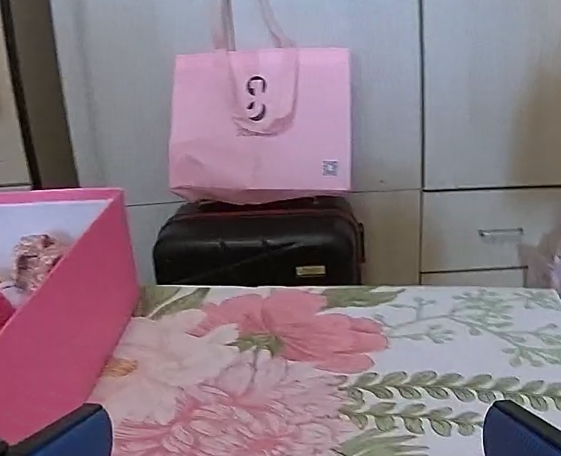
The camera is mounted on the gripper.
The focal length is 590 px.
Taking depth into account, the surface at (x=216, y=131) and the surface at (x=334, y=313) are fifty-nine centimetres apart.
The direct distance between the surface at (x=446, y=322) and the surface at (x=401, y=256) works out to seventy-seven centimetres.
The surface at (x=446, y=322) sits forty-eight centimetres from the camera.
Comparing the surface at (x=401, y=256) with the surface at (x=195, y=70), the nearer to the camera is the surface at (x=195, y=70).
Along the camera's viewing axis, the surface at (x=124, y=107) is one hundred thirteen centimetres out.
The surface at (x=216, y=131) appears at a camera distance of one hundred two centimetres.
